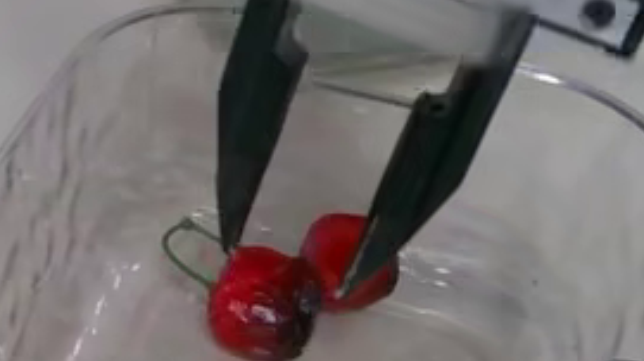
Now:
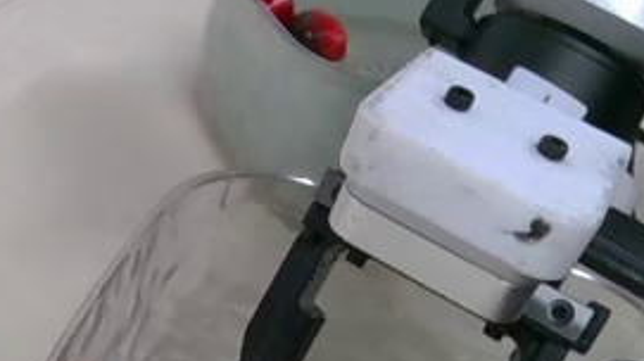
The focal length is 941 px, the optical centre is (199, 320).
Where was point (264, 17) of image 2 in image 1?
out of view
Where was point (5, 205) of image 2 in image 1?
out of view
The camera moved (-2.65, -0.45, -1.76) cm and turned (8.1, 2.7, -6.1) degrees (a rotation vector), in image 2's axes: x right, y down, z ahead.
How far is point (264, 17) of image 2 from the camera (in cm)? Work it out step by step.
Match in image 1: out of view, so can't triangulate
Estimated depth ≈ 37.1 cm
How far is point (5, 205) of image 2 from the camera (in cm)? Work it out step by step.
Match in image 1: out of view, so can't triangulate
Estimated depth ≈ 36.6 cm
